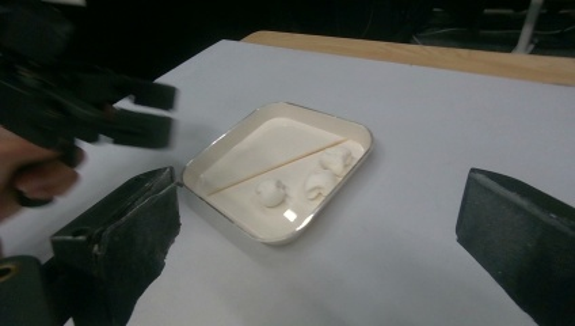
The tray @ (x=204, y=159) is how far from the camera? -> The depth is 31.2 cm.
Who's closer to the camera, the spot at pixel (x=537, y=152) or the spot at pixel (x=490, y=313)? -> It looks like the spot at pixel (x=490, y=313) is nearer.
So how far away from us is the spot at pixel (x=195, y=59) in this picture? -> About 56.8 cm from the camera.
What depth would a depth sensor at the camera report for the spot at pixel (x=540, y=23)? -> 137.3 cm.
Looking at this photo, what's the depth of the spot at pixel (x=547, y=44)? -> About 135.7 cm from the camera.
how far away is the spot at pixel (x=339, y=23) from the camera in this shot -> The camera is 140.2 cm from the spot at pixel (x=339, y=23).
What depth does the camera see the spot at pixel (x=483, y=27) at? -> Depth: 155.2 cm.
